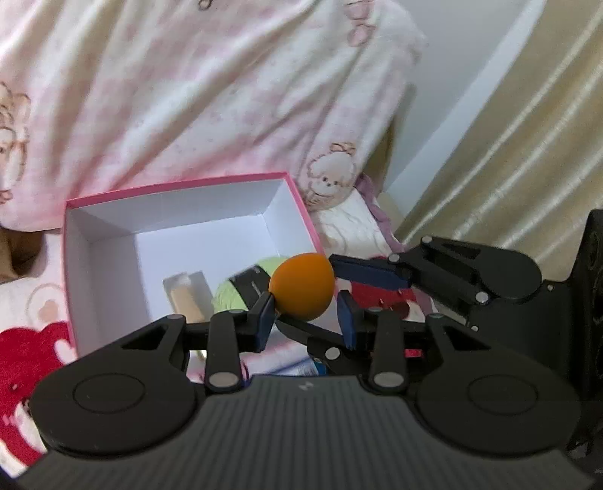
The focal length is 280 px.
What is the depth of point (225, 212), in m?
0.395
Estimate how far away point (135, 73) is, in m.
0.209
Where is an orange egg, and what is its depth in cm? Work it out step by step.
Location: (302, 285)
Edges: (291, 257), (316, 317)
Apparent size = sqrt((316 - 291)^2 + (317 - 257)^2) = 65 px
True size ≈ 3.7 cm
Distance from the camera = focal length * true size / apparent size = 280 * 3.7 / 65 = 15.9 cm
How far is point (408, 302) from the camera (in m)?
0.467
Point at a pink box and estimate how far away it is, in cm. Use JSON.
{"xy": [124, 240], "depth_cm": 33.0}
